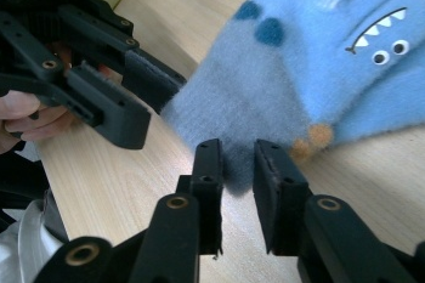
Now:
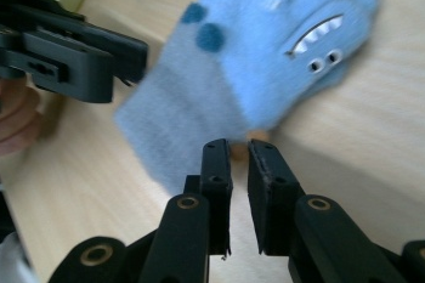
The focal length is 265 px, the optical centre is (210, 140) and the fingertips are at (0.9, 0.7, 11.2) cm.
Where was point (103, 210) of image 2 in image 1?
[150, 192]
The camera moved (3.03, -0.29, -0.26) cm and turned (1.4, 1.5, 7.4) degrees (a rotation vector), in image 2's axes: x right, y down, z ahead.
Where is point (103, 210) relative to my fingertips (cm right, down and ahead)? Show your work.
In image 1: (150, 192)
Lens distortion: small
Corrected for the turn = (150, 192) rotated by (-1.4, -1.5, -7.4) degrees = (150, 207)
Parallax in x = 150 − 103 = 47 px
Pixels from centre = 150 − 210 = -60 px
Depth = (focal length × move right − pixels from centre × move ahead) ÷ parallax = (265 × 3.03 − (-60) × (-0.26)) ÷ 47 = (802.95 − 15.6) ÷ 47 = 787.35 ÷ 47 = 16.8 cm
Right of the camera = (x − centre x) × depth ÷ focal length = (103 − 210) × 16.8 ÷ 265 = -6.8 cm
Down from the camera = (y − centre y) × depth ÷ focal length = (210 − 140) × 16.8 ÷ 265 = 4.4 cm
From the fingertips = (right, down, depth) − fingertips = (-6.8, 4.4, 16.8) − (0.9, 0.7, 11.2) = (-7.7, 3.7, 5.6) cm
Would the fingertips close on that exact spot? no
